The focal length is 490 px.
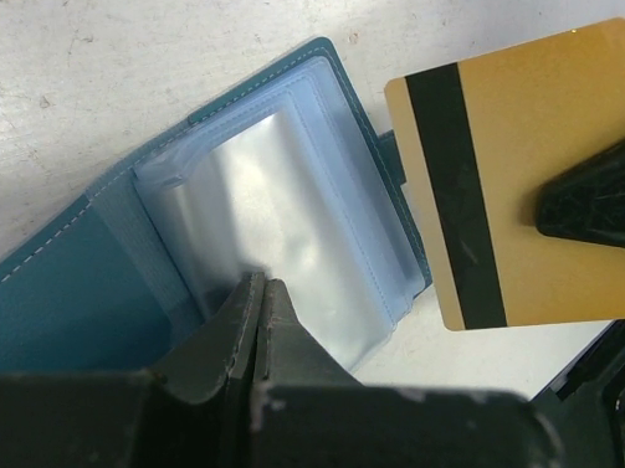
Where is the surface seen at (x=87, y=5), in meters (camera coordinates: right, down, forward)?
(-0.058, -0.059, 0.121)

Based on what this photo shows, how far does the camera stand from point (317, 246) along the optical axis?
159 mm

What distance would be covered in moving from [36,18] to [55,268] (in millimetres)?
62

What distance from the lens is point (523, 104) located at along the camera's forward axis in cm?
11.8

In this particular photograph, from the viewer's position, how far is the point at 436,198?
135 mm

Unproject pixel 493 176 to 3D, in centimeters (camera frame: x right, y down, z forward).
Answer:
(4.6, -1.5, 12.9)

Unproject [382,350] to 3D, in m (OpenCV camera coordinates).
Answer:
(0.027, 0.045, 0.193)

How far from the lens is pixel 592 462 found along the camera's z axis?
0.989 feet

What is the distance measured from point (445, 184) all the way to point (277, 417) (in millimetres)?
110

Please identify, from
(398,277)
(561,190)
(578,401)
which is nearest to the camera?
(561,190)

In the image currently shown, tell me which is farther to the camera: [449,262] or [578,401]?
[578,401]

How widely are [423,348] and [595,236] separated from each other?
3.86 inches

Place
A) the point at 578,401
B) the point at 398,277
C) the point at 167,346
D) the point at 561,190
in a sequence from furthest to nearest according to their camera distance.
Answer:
the point at 578,401
the point at 398,277
the point at 167,346
the point at 561,190

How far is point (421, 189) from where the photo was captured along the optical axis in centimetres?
13.5

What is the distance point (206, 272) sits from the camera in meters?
0.14

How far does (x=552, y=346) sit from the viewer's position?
0.880 ft

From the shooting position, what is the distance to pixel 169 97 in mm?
135

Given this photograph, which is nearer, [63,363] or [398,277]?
[63,363]

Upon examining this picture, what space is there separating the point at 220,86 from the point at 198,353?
0.288ft

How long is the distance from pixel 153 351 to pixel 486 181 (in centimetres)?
10.4

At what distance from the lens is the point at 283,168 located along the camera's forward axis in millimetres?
149

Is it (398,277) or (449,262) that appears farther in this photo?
(398,277)

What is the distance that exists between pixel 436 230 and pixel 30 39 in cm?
11.6
